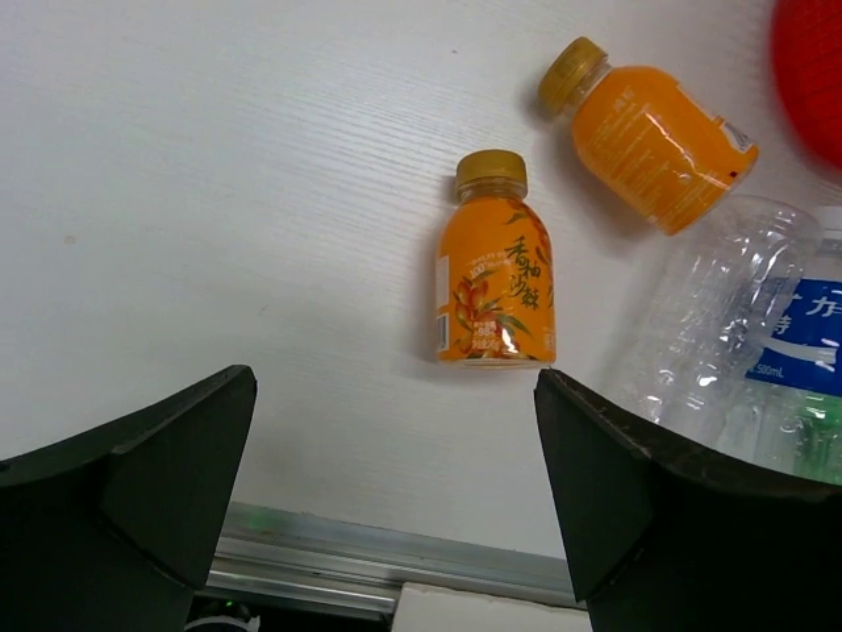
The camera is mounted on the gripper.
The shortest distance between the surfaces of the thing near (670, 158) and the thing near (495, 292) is 35 mm.
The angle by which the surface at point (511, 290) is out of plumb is 75°.
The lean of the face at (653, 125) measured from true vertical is 72°.
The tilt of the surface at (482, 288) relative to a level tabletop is 32°.
